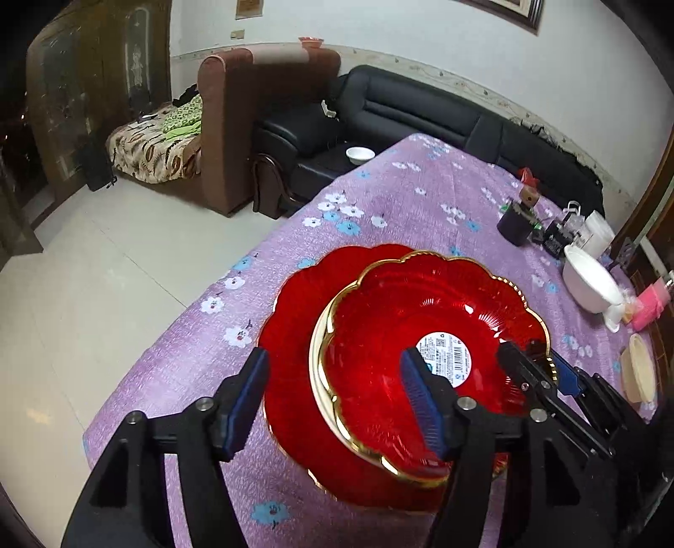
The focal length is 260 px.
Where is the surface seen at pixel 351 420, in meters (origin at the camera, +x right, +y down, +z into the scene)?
(0.008, 0.070, 0.120)

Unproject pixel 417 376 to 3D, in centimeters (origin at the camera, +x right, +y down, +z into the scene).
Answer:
(3.2, 3.6, 9.4)

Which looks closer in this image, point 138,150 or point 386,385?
point 386,385

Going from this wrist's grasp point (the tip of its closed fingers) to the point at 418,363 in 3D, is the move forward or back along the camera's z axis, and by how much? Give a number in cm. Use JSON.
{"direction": "back", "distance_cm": 3.0}

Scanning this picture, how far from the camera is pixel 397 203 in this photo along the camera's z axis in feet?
1.104

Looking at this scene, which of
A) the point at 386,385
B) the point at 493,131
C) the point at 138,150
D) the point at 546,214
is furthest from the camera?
the point at 138,150

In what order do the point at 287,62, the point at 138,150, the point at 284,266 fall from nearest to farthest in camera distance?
1. the point at 284,266
2. the point at 287,62
3. the point at 138,150

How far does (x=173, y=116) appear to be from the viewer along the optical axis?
1.345m

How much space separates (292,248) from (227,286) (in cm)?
7.5

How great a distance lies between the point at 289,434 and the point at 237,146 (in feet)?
4.174

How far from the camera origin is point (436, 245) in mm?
300

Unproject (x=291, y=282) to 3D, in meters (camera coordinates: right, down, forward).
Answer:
(-0.032, -0.001, 0.186)

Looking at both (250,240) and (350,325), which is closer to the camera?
(350,325)

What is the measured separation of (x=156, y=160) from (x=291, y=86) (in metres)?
0.941

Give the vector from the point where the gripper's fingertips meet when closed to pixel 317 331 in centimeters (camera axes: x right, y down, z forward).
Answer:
(-1.0, -0.7, 1.5)

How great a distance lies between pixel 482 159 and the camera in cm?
111.2

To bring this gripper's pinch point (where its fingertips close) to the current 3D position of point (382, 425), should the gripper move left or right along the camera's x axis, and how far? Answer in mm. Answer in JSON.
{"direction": "right", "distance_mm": 26}

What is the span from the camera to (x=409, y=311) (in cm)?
18.3

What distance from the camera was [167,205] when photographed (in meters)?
1.365

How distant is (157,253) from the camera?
1.141m

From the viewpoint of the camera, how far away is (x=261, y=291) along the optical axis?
0.710 ft

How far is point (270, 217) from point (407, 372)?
1.434 m

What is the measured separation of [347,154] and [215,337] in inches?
45.75

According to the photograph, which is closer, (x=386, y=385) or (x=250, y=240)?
(x=386, y=385)

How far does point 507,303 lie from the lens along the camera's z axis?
0.559ft

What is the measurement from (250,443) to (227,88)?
116.7cm

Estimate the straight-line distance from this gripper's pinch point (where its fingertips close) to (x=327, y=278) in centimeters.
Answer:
7.5
